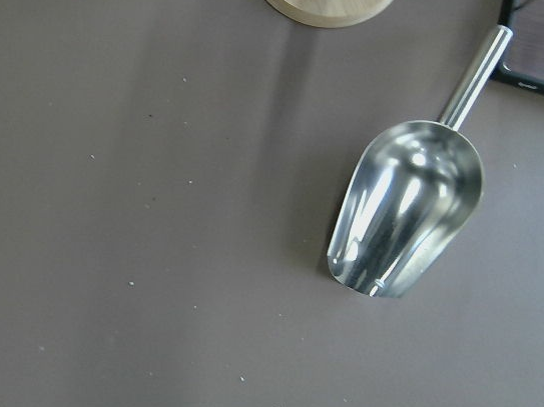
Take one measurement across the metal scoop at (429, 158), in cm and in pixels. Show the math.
True span ≈ 8.7 cm
Edges: (386, 130), (481, 193)
Apparent span = √((481 - 386)² + (193 - 130)²) = 114 px
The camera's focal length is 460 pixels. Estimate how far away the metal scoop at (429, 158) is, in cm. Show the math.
Depth = focal length × true span / apparent span = 460 × 8.7 / 114 = 35.1 cm
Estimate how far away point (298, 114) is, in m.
0.41
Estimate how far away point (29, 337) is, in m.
0.37
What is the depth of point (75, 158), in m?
0.39
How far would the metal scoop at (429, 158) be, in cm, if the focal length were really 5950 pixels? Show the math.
Depth = focal length × true span / apparent span = 5950 × 8.7 / 114 = 454.1 cm
